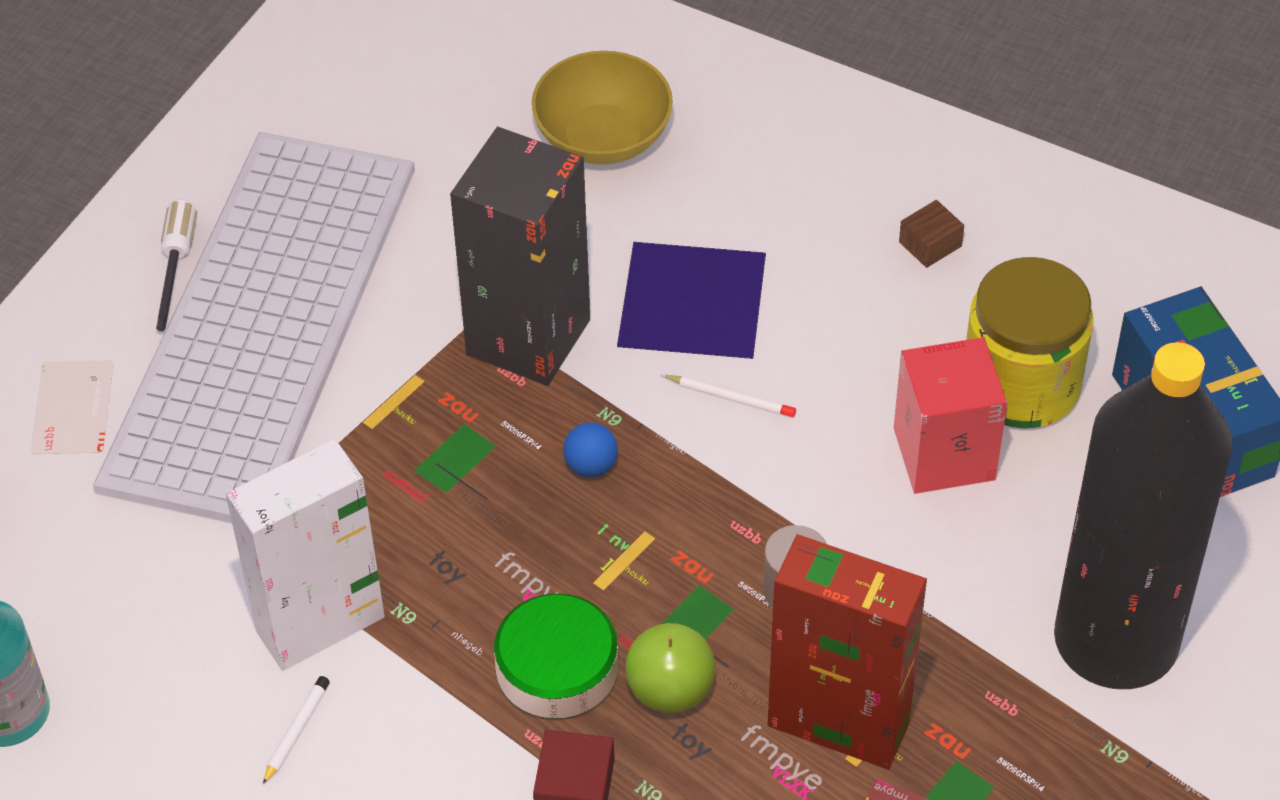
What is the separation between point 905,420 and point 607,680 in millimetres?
297

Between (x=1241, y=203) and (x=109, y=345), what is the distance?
1.633 metres

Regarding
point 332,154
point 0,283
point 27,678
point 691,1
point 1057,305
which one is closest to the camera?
point 27,678

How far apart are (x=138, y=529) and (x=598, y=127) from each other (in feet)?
1.663

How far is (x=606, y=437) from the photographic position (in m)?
2.030

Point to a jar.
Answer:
(1034,336)

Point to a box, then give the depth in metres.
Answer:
[307,553], 1.872 metres

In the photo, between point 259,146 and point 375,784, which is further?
point 259,146

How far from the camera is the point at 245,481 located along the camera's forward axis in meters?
2.036

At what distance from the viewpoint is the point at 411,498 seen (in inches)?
80.46

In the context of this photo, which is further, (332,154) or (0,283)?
(0,283)

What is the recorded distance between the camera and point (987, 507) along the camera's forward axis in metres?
2.033

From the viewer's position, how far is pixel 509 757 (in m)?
1.913

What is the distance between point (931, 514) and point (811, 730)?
21.1cm

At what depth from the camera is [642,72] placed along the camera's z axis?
225.6 cm

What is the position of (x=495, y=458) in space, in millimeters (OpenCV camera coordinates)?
(-106, 43, 2064)

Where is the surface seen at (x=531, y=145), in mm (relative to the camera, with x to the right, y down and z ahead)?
(-77, -181, 2001)

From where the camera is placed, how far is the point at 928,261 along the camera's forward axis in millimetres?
2164

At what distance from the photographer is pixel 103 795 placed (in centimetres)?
189.9
